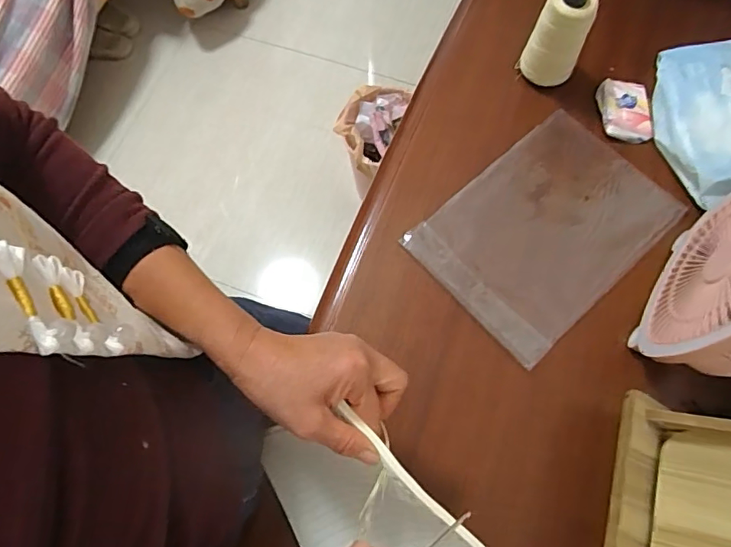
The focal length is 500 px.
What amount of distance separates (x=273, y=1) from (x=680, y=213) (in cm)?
177.3

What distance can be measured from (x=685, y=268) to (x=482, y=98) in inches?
11.52

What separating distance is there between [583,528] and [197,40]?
1.882 m

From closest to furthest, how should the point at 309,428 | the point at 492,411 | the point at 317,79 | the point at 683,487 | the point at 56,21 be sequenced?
the point at 309,428 → the point at 683,487 → the point at 492,411 → the point at 56,21 → the point at 317,79

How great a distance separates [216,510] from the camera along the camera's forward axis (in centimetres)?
33.6

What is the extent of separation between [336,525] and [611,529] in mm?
222

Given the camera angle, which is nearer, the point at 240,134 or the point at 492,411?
the point at 492,411

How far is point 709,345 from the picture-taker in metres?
0.378

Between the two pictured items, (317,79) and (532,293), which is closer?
(532,293)

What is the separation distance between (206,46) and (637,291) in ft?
5.717

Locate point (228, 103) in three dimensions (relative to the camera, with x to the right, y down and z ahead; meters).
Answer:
(-0.459, -0.569, 1.671)

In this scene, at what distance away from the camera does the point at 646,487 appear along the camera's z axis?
405 mm

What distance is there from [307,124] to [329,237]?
0.414 m

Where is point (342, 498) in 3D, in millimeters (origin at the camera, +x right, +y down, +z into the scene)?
(-19, 193, 429)

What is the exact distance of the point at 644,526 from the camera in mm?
396

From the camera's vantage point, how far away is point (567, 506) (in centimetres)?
46.4

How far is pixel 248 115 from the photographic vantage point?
64.71 inches

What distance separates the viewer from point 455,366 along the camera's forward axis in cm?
50.9

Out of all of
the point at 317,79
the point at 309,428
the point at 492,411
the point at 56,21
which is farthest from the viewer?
the point at 317,79

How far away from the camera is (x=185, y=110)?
1.700 m

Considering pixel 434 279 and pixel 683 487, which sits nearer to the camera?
pixel 683 487

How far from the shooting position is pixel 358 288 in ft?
1.749

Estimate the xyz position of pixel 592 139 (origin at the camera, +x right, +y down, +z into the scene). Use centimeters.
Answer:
(26.2, -15.5, 57.8)
